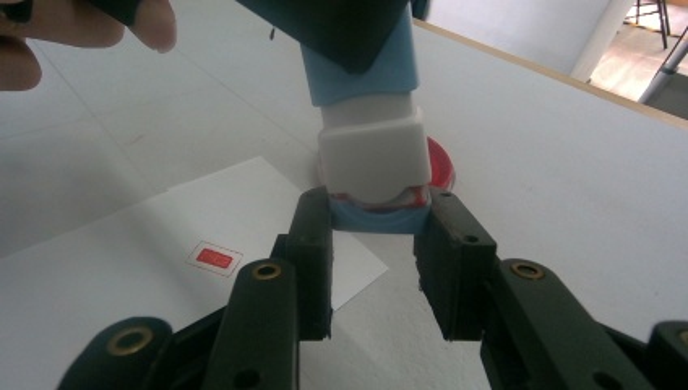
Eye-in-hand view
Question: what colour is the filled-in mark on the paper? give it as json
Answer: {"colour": "red"}

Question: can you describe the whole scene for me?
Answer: two dark gripper jaws with brass-coloured fittings are closed around a light blue and white object over a white tabletop. a white sheet with a small printed mark lies to the left, and something round and red is partly hidden behind the held object. some fingers show at the top left, and there's a bit of wooden floor at the top right.

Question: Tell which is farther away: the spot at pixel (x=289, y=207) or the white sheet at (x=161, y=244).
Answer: the spot at pixel (x=289, y=207)

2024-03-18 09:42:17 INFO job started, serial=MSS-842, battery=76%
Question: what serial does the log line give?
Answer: the serial is MSS-842.

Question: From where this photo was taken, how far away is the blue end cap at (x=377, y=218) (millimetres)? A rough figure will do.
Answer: 86 millimeters

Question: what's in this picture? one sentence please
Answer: a dark gripper is holding a light blue and white object above a white table, with a sheet of paper lying nearby.

